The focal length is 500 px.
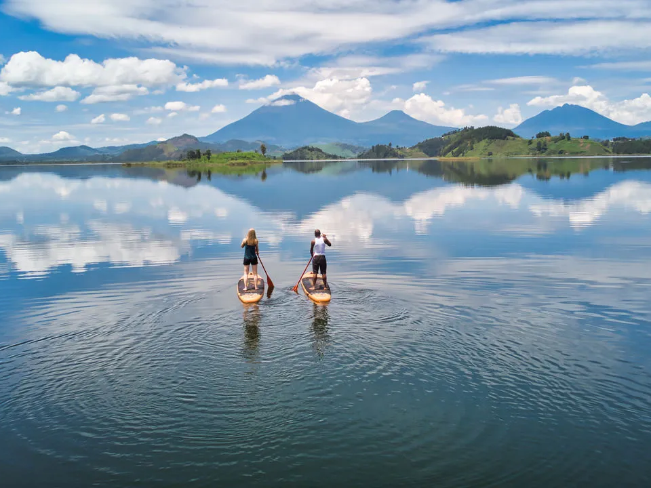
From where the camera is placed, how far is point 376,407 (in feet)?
48.4

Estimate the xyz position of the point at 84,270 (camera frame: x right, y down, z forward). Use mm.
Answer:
(-16408, 1834, 34557)

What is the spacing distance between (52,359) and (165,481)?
9193 mm

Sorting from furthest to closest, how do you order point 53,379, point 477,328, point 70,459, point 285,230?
point 285,230 → point 477,328 → point 53,379 → point 70,459

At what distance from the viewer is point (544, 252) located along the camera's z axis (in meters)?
38.6

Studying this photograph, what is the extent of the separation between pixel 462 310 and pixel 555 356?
19.9 feet

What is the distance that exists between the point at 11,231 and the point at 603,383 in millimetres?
58048

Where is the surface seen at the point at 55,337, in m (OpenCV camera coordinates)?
(-11.11, 3.85, 20.94)

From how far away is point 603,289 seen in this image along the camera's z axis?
27365mm

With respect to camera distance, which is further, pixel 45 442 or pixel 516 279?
pixel 516 279

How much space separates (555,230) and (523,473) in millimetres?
42603

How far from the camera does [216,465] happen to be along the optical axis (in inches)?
478

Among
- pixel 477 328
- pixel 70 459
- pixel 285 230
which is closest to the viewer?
pixel 70 459

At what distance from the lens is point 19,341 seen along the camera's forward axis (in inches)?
810

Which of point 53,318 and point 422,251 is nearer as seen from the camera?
point 53,318

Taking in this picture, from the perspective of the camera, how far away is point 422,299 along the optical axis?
84.4ft

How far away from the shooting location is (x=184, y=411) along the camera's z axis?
14.6m

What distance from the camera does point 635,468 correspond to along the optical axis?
1192 cm

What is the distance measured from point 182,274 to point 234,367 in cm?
1652

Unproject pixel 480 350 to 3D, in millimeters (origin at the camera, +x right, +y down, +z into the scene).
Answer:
(5770, 3954, 18718)

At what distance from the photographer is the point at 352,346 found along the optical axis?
1939 cm

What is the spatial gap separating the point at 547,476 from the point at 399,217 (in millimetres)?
50463
